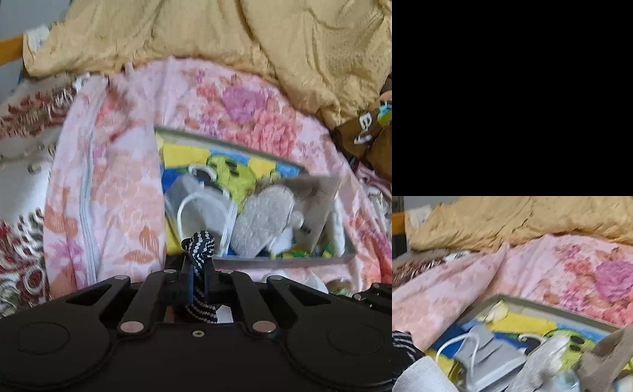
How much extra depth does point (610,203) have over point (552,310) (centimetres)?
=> 19.6
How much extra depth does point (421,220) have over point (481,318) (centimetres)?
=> 25.9
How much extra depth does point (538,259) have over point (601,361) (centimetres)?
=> 35.7
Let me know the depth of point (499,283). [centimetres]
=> 53.6
